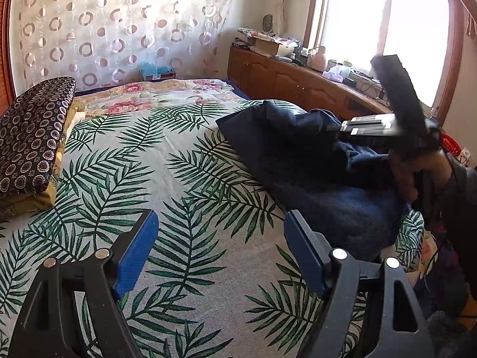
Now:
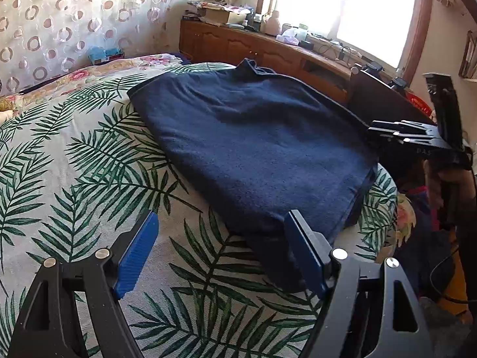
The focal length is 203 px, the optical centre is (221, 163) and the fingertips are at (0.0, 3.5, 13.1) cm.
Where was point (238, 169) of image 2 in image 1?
[314, 196]
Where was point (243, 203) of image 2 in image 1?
[319, 221]
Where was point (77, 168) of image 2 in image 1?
[184, 182]
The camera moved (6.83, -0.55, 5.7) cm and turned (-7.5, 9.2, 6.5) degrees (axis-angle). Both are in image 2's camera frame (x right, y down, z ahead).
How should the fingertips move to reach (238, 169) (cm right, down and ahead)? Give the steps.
Match in image 1: (314, 196)
Lens distortion: too large to triangulate
Depth ≈ 17.3 cm
Right of the camera = (x - centre x) × depth / focal length = (238 - 221) × 17.3 / 203 = 1.4 cm
Down from the camera = (y - centre y) × depth / focal length = (169 - 163) × 17.3 / 203 = 0.5 cm
From the fingertips = (right, down, depth) - fingertips = (1.4, 0.5, 17.3) - (0.0, 3.5, 13.1) = (1.4, -3.0, 4.2) cm
Is that point where the fingertips would close? no
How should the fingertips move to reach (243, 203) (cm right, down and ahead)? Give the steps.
Match in image 1: (319, 221)
Lens distortion: too large to triangulate
Depth ≈ 14.2 cm
Right of the camera = (x - centre x) × depth / focal length = (243 - 221) × 14.2 / 203 = 1.5 cm
Down from the camera = (y - centre y) × depth / focal length = (203 - 163) × 14.2 / 203 = 2.8 cm
From the fingertips = (right, down, depth) - fingertips = (1.5, 2.8, 14.2) - (0.0, 3.5, 13.1) = (1.5, -0.7, 1.1) cm
Is that point where the fingertips would close? maybe
